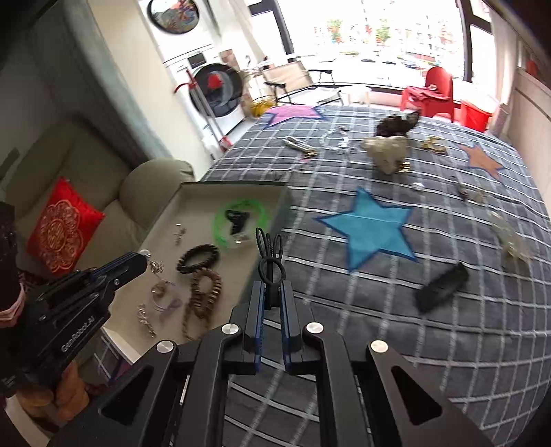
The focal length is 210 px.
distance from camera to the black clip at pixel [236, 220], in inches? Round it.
About 11 in.
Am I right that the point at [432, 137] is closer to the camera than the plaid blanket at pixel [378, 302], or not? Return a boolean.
False
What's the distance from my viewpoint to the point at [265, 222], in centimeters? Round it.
I'd estimate 28 cm.
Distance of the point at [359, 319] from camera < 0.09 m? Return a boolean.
False
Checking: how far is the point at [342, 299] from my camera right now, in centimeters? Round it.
Approximately 20 cm.
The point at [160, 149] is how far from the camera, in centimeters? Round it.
84 cm or so.
